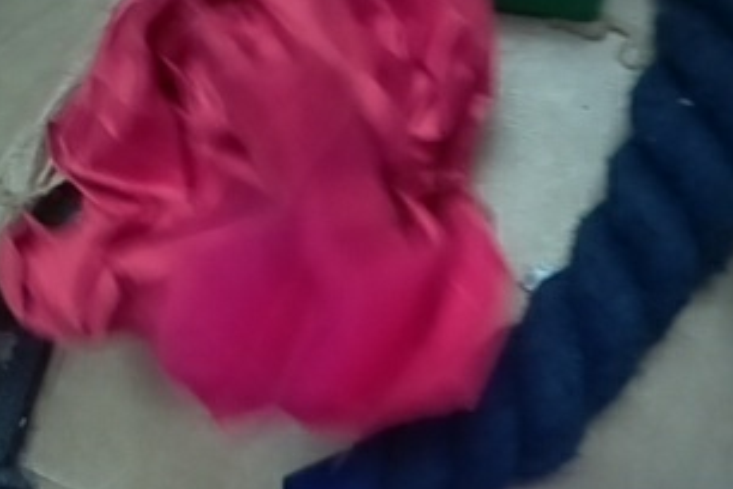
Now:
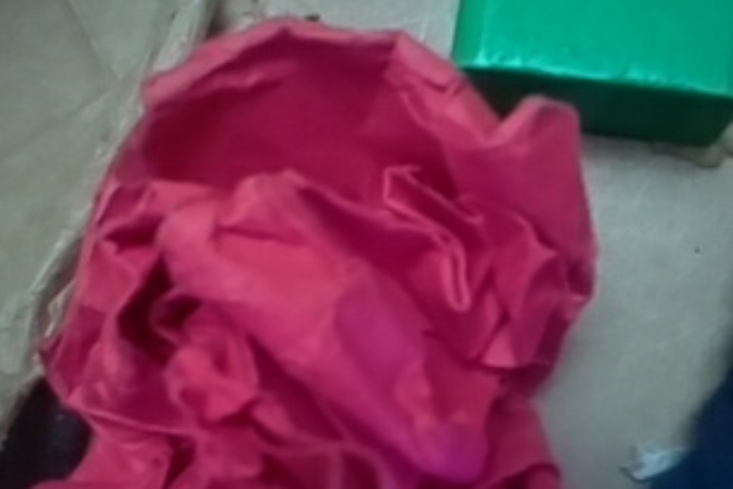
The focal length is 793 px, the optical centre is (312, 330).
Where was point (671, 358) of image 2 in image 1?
[559, 192]
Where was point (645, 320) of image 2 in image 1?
[539, 161]
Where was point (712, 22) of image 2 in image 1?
out of view
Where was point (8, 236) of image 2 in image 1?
[18, 94]
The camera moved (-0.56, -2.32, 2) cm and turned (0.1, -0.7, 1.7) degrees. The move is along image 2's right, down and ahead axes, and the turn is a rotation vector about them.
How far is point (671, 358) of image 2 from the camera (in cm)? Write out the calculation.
Match in image 1: (559, 192)
Lens distortion: small
With the camera's turn undone = (559, 192) rotated by (-0.1, 0.7, -1.7) degrees = (565, 185)
Disparity in y = 185 - 358 = -173 px
Pixels from centre = 185 - 330 = -145 px
Depth = (focal length * move down - pixels from centre * move ahead) / disparity = (793 * (-2.32) - (-145) * 2) / (-173) = (-1839.76 - (-290)) / (-173) = -1549.76 / (-173) = 9.0 cm
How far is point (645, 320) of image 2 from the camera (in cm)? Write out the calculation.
Match in image 1: (539, 161)
Lens distortion: small
With the camera's turn undone = (539, 161) rotated by (-0.1, 0.7, -1.7) degrees = (544, 155)
Disparity in y = 155 - 320 = -165 px
Pixels from centre = 155 - 330 = -175 px
Depth = (focal length * move down - pixels from centre * move ahead) / disparity = (793 * (-2.32) - (-175) * 2) / (-165) = (-1839.76 - (-350)) / (-165) = -1489.76 / (-165) = 9.0 cm
